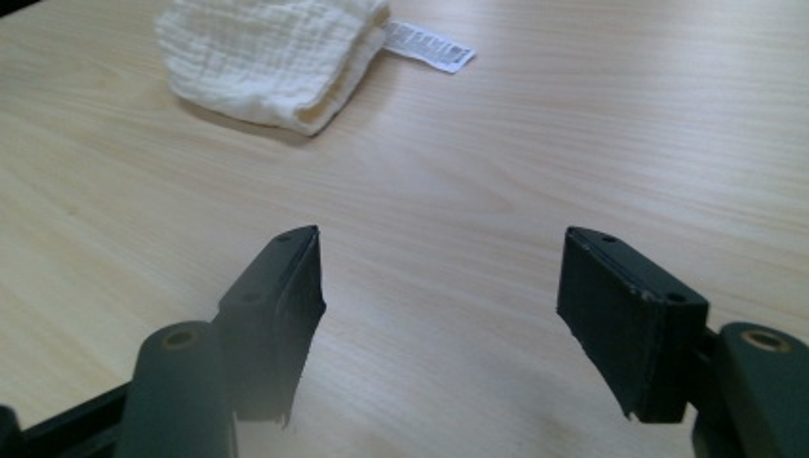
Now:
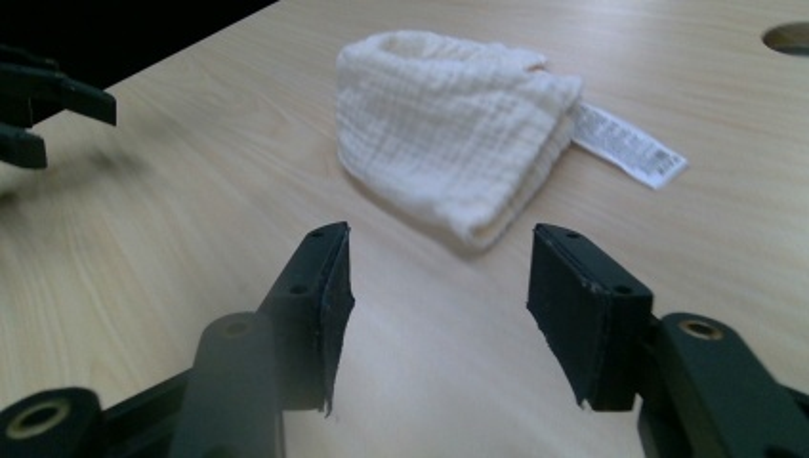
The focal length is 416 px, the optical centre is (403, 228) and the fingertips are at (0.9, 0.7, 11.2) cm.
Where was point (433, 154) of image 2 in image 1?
[259, 63]
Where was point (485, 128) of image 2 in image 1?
[301, 32]
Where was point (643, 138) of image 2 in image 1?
[442, 40]
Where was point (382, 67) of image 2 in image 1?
out of view
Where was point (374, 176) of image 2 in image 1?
[205, 90]
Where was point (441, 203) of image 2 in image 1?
[267, 96]
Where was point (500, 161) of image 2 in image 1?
[318, 58]
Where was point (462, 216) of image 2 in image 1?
[286, 103]
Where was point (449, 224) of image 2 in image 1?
[275, 112]
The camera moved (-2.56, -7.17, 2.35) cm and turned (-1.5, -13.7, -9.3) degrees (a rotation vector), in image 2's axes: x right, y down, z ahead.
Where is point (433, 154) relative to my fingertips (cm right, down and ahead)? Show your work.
In image 1: (259, 63)
Lens distortion: small
Corrected for the turn = (259, 63) rotated by (1.5, 13.7, 9.3) degrees = (390, 45)
Parallax in y = 45 - 154 = -109 px
Pixels from centre = 45 - 228 = -183 px
Depth = (focal length · move down - pixels from centre · move ahead) / parallax = (416 · (-7.17) - (-183) · 2.35) / (-109) = (-2982.72 - (-430.05)) / (-109) = -2552.67 / (-109) = 23.4 cm
Right of the camera = (x - centre x) · depth / focal length = (433 - 403) · 23.4 / 416 = 1.7 cm
Down from the camera = (y - centre y) · depth / focal length = (154 - 228) · 23.4 / 416 = -4.2 cm
Offset = (right, down, depth) - fingertips = (1.7, -4.2, 23.4) - (0.9, 0.7, 11.2) = (0.8, -4.9, 12.2) cm
If I closed now, would that point be between the fingertips? no
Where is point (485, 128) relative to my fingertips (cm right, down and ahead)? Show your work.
In image 1: (301, 32)
Lens distortion: small
Corrected for the turn = (301, 32) rotated by (1.5, 13.7, 9.3) degrees = (435, 17)
Parallax in y = 17 - 128 = -111 px
Pixels from centre = 17 - 228 = -211 px
Depth = (focal length · move down - pixels from centre · move ahead) / parallax = (416 · (-7.17) - (-211) · 2.35) / (-111) = (-2982.72 - (-495.85)) / (-111) = -2486.87 / (-111) = 22.4 cm
Right of the camera = (x - centre x) · depth / focal length = (485 - 403) · 22.4 / 416 = 4.4 cm
Down from the camera = (y - centre y) · depth / focal length = (128 - 228) · 22.4 / 416 = -5.4 cm
Offset = (right, down, depth) - fingertips = (4.4, -5.4, 22.4) - (0.9, 0.7, 11.2) = (3.5, -6.1, 11.2) cm
If I closed now, would that point be between the fingertips? no
